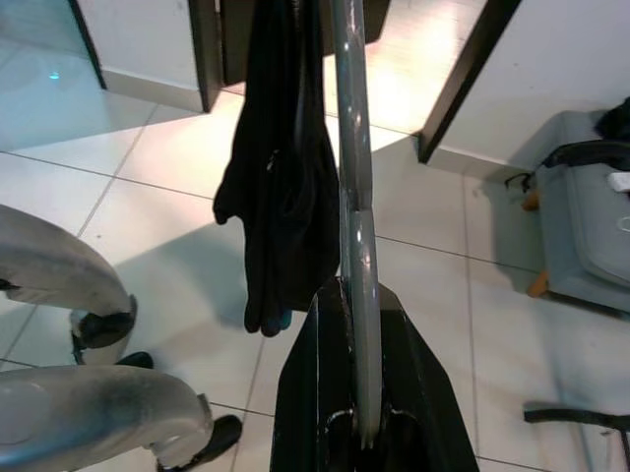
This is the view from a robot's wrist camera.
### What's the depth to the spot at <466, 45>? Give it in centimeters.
107.5 centimeters

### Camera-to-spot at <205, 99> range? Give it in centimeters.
127.6 centimeters

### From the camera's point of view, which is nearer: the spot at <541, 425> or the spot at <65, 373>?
The spot at <65, 373>

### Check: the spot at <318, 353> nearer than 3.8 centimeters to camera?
No

